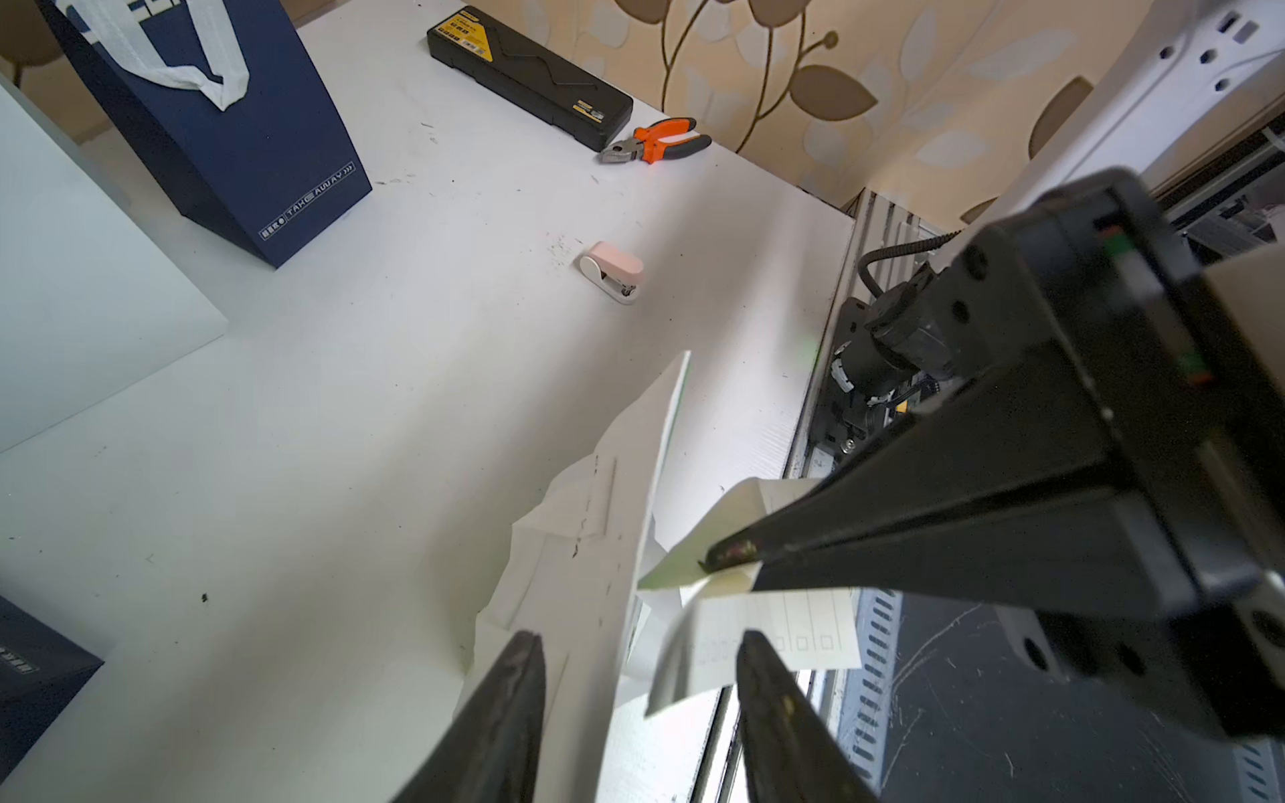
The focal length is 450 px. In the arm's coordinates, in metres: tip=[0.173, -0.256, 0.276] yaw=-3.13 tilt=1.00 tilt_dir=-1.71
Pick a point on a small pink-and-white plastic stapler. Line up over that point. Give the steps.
Small pink-and-white plastic stapler: pixel (612, 270)
Going straight down, the gripper lands at: (561, 666)
Offset right in the image: about 0.022 m
Offset up in the image: about 0.320 m
Image right, in the arm's axes = (cos(yaw), sin(yaw)) = (cos(-3.13), sin(-3.13)) = (-1.000, -0.012)
Image up, in the arm's axes = (-sin(yaw), cos(yaw)) = (0.012, -1.000)
Move = offset right * image right + offset up * image up = 0.022 * (-1.000, -0.012) + 0.320 * (0.012, -1.000) = (-0.018, -0.320) m
Goal = tip + move = (0.173, -0.256) + (-0.018, -0.320) = (0.155, -0.576) m
Length of the move = sqrt((-0.018)^2 + (-0.320)^2) = 0.321 m
Lined up before moving (within 0.02 m)? 0.321 >= 0.02, so no
